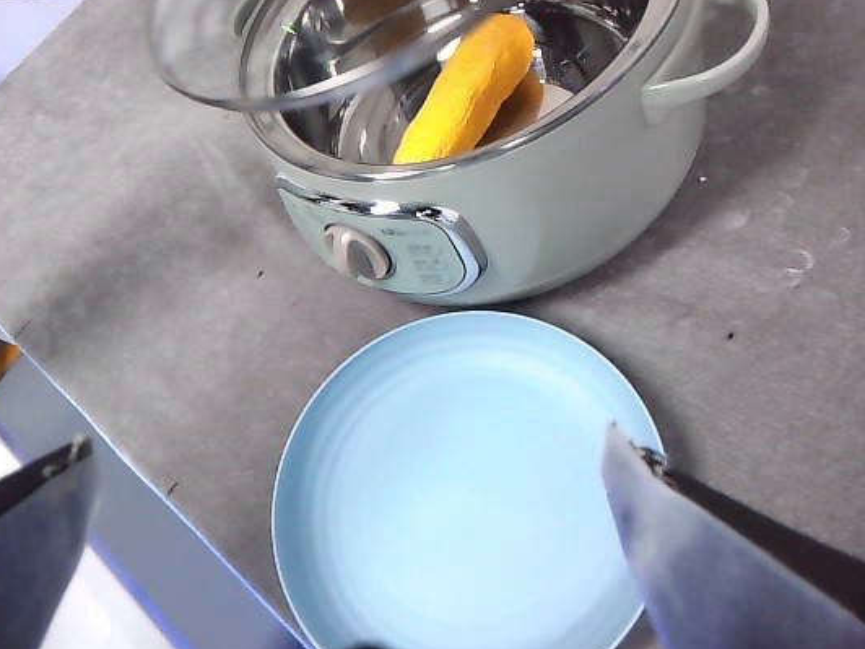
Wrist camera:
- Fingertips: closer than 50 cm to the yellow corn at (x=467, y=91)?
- yes
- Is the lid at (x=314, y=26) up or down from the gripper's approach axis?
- up
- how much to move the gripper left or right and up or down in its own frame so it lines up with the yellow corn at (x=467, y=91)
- right by 6.3 cm, then up by 4.1 cm
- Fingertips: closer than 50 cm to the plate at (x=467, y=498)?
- yes
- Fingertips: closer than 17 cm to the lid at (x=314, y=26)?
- no
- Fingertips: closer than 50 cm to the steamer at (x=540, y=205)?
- yes
